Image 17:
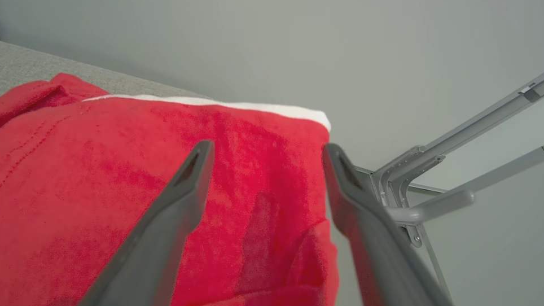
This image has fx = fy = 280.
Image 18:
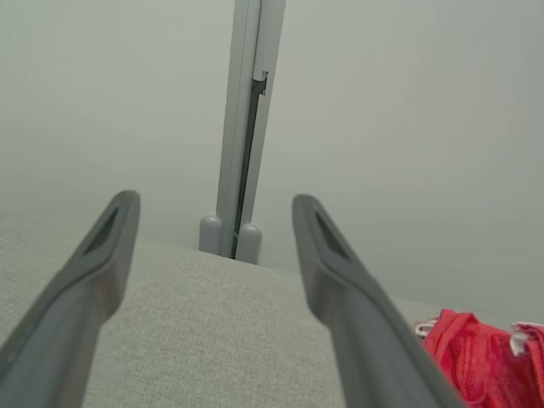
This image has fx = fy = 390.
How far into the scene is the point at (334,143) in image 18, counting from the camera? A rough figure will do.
The point at (334,143) in image 18 lies at roughly 60 cm from the camera.

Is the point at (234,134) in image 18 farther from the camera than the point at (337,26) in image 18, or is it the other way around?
Given the point at (234,134) in image 18 and the point at (337,26) in image 18, the farther one from the lens is the point at (234,134) in image 18.

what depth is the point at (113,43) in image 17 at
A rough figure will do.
The distance from the camera to the point at (113,43) in image 17 is 47 cm.

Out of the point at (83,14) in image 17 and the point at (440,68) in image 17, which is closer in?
Between the point at (83,14) in image 17 and the point at (440,68) in image 17, the one more in the foreground is the point at (83,14) in image 17.

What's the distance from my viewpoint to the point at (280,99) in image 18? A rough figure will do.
The distance between the lens and the point at (280,99) in image 18 is 58 cm.

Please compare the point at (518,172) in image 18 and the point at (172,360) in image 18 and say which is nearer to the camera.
From the camera's viewpoint, the closer of the point at (518,172) in image 18 and the point at (172,360) in image 18 is the point at (172,360) in image 18.

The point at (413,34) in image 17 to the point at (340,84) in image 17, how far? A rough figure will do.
The distance from the point at (413,34) in image 17 to the point at (340,84) in image 17 is 17 cm.

